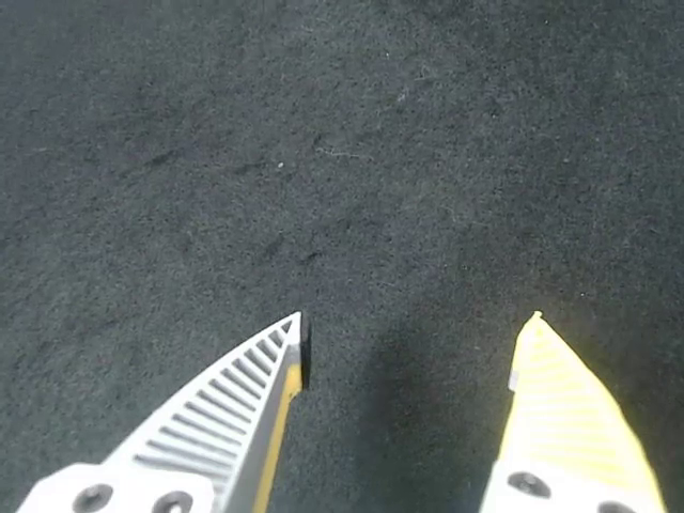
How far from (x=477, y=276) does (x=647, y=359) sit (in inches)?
2.31

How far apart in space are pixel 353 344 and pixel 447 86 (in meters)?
0.10

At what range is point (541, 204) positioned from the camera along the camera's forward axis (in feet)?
0.56

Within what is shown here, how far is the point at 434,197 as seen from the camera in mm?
173

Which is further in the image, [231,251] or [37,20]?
[37,20]

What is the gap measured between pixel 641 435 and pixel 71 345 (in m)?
0.19

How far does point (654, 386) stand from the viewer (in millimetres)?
154

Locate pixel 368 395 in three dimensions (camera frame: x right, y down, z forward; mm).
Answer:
(12, 47, 157)

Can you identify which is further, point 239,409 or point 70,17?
point 70,17

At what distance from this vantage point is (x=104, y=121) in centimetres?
18.7

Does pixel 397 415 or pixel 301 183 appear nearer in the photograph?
pixel 397 415

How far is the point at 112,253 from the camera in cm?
17.3

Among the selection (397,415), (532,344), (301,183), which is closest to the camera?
(532,344)

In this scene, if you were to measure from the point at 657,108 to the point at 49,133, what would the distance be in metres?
0.23

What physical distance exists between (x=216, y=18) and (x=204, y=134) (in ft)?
0.17

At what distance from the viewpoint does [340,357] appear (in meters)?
0.16

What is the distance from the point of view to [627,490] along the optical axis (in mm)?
77

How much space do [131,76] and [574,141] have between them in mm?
169

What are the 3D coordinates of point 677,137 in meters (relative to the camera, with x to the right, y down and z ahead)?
(0.125, -0.041, 0.175)

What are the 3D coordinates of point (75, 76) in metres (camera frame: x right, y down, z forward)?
(-0.101, -0.069, 0.193)

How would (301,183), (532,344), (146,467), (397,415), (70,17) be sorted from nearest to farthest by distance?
(146,467), (532,344), (397,415), (301,183), (70,17)

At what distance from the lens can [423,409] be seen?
155 millimetres

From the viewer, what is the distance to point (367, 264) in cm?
16.8
